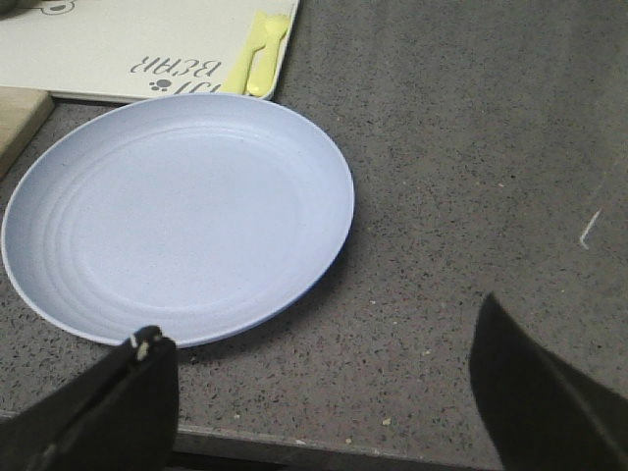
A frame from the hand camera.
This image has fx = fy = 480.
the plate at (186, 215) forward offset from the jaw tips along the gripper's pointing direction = 0.232 meters
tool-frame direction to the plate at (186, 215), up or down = down
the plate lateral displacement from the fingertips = left 0.095 meters
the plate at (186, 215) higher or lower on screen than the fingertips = higher
